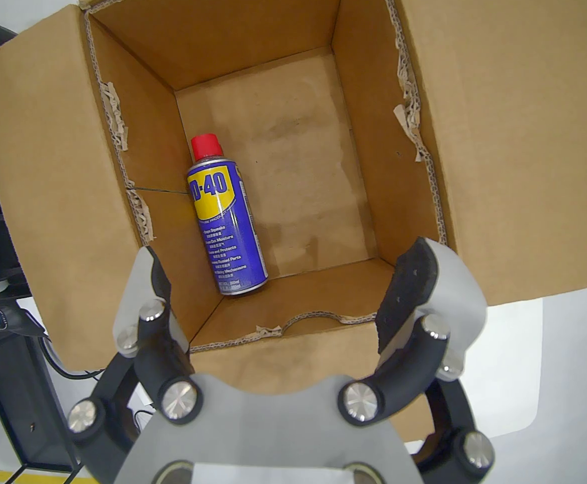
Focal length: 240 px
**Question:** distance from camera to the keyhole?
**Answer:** I don't see the keyhole anywhere in the frame.

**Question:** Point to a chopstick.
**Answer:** I can't answer that: there isn't a chopstick in the photo.

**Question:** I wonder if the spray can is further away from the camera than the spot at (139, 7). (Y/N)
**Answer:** Y

